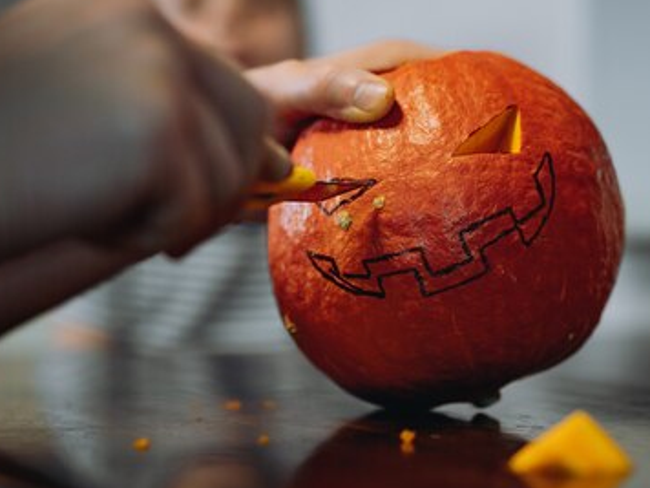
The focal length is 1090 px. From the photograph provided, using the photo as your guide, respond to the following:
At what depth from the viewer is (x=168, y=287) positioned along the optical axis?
1816mm

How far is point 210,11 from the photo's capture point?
76.2 inches

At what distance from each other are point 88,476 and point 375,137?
0.76 ft

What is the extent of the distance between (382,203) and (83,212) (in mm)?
236

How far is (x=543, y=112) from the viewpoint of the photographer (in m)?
0.58

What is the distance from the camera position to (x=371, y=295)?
56 centimetres

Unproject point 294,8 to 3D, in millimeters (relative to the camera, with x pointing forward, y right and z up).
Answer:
(1980, -54, 424)

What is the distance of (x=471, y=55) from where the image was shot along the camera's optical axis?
23.5 inches

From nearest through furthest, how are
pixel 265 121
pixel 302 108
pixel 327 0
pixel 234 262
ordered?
pixel 265 121 → pixel 302 108 → pixel 234 262 → pixel 327 0

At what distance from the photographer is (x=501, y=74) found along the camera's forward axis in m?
0.58

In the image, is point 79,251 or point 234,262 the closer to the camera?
point 79,251

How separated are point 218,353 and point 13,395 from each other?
0.38 m

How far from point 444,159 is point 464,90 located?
4cm

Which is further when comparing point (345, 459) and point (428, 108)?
point (428, 108)

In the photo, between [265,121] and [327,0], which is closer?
[265,121]

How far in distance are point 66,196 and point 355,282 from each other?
0.81 feet

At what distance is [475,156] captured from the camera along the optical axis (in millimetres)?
556

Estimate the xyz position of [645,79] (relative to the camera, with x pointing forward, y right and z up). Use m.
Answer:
(1.63, 0.48, 0.25)

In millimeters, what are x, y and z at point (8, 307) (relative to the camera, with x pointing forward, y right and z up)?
(701, -200, -41)

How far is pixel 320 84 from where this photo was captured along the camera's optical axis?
58 cm

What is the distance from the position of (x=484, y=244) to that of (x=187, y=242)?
158mm

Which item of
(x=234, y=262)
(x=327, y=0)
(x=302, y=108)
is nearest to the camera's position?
(x=302, y=108)

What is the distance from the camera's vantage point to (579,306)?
1.89 feet
